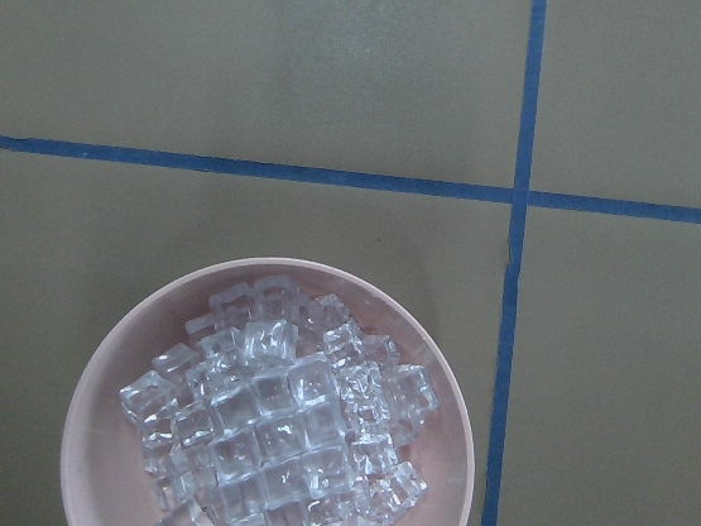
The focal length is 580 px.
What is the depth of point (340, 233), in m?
0.388
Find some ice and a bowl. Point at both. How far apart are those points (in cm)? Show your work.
Ice: pixel (279, 434), depth ≈ 32.3 cm
Bowl: pixel (109, 497), depth ≈ 31.4 cm
Gap across the image ≈ 9.6 cm
Depth gap = 32.3 − 31.4 = 0.9 cm
Straight-line distance = √(gap across the image² + depth gap²) = √(9.6² + 0.9²) = 9.6 cm
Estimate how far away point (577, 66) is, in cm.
39.3
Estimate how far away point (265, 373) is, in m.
0.324
